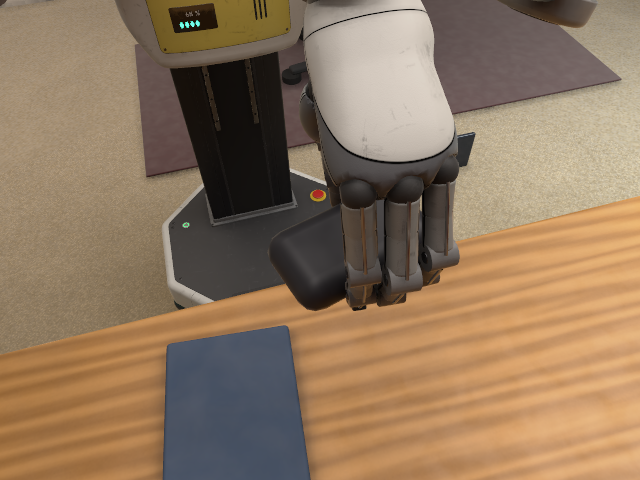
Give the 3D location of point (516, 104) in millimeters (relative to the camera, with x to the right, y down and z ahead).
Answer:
(849, -585, 2121)

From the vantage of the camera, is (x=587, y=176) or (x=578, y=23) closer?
(x=578, y=23)

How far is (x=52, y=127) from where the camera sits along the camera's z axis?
2.097 m

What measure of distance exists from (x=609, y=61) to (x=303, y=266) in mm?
2577

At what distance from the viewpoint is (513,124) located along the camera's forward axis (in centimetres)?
203.7

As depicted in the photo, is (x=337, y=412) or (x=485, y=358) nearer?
(x=337, y=412)

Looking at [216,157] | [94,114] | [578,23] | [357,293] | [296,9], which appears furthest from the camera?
[94,114]

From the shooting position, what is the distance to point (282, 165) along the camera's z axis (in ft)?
4.251

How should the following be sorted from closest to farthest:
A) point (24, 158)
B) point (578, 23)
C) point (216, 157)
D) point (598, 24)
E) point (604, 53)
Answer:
point (578, 23)
point (216, 157)
point (24, 158)
point (604, 53)
point (598, 24)

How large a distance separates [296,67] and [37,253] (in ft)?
4.251

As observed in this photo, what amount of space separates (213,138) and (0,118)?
1530mm

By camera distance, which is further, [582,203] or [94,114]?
[94,114]

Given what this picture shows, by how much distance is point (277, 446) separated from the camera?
48.2 cm

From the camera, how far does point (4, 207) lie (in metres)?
1.808

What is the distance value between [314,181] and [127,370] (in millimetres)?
1012

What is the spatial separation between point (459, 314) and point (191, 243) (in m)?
0.928

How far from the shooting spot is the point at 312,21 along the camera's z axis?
245 mm

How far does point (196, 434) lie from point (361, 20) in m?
0.420

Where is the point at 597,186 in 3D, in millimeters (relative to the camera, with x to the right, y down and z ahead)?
(1020, -197, 1804)

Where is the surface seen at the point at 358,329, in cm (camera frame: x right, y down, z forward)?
(4.5, 10.5, 57.9)

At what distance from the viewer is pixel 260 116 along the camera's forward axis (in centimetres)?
115.7

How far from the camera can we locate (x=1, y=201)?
1.828 metres

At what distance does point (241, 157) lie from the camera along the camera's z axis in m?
1.236
